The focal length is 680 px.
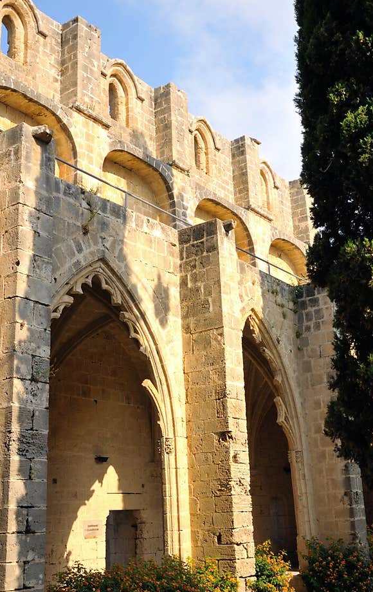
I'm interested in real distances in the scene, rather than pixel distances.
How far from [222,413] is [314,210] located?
12.0 feet

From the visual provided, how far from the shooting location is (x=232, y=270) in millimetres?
10373

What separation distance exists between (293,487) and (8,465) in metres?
7.18

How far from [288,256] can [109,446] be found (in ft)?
33.7

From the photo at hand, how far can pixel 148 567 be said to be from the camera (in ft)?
26.8

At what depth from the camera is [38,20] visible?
13330 millimetres

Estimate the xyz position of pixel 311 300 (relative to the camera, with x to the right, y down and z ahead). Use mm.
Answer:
(2351, 81, 12877)

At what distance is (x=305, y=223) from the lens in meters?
20.3

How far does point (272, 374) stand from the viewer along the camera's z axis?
12.5 meters

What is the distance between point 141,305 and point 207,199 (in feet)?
24.4

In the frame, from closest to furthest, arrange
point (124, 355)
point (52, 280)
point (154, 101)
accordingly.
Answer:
1. point (52, 280)
2. point (124, 355)
3. point (154, 101)

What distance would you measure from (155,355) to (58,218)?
8.04 ft

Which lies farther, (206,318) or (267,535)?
(267,535)

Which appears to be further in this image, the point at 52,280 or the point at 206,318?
the point at 206,318

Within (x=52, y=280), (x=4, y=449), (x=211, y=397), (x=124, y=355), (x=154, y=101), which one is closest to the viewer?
(x=4, y=449)

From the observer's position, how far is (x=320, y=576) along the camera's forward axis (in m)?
11.1

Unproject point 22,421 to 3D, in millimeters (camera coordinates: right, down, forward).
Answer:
(-1567, 1204, 6497)

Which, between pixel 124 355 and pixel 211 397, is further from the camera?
pixel 124 355

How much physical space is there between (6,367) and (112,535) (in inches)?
263

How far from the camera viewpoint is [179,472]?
30.2 ft

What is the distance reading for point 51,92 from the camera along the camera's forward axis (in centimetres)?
1318

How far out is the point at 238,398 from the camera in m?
9.60

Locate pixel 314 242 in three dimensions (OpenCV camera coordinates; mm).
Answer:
(1263, -524, 6795)
